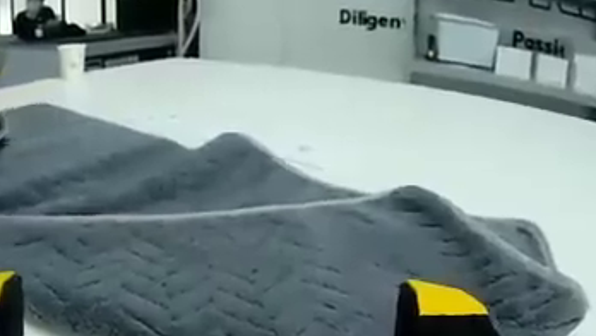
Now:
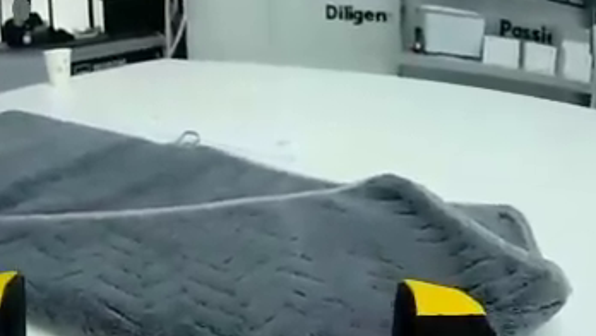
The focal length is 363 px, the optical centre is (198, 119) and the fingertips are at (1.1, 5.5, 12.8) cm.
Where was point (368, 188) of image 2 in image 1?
[393, 199]
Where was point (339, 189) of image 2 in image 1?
[364, 199]
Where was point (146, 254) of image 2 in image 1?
[170, 262]
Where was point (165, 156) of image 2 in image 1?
[194, 160]
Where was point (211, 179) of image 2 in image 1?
[236, 184]
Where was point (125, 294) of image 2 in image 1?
[152, 304]
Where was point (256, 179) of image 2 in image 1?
[280, 186]
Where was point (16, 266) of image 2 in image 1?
[30, 269]
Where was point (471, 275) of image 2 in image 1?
[494, 290]
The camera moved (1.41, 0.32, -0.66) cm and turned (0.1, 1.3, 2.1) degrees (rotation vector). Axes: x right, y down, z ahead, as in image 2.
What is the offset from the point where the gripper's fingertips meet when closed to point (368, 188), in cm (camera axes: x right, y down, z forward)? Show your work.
Same point in image 1: (393, 199)
Lens distortion: too large to triangulate
Depth by eye: about 24.8 cm
Right of the camera: about 12.8 cm
Down from the camera: about 5.2 cm
Offset = (right, down, depth) - fingertips = (12.8, 5.2, 24.8) - (1.1, 5.5, 12.8) = (11.7, -0.3, 12.0) cm
Between the fingers? no
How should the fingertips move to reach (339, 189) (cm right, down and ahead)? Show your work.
Same point in image 1: (364, 199)
Lens distortion: too large to triangulate
Depth by eye: about 26.1 cm
Right of the camera: about 10.9 cm
Down from the camera: about 5.4 cm
Offset = (right, down, depth) - fingertips = (10.9, 5.4, 26.1) - (1.1, 5.5, 12.8) = (9.8, -0.1, 13.3) cm
Between the fingers? no
